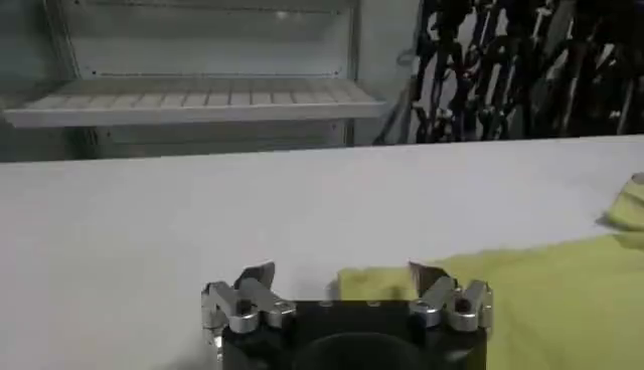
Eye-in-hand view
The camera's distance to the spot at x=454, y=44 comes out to 98.6 centimeters.
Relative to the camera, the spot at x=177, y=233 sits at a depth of 28.5 centimeters.
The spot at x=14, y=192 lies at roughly 33.1 centimeters from the camera.
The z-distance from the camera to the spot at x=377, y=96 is 97.2 centimeters.
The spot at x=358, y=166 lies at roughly 41.8 centimeters from the camera.
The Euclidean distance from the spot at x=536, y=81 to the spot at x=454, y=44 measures 57.7 centimeters.
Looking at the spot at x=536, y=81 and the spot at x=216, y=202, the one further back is the spot at x=536, y=81.
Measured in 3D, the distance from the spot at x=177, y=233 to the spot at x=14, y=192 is 19.3 centimeters.
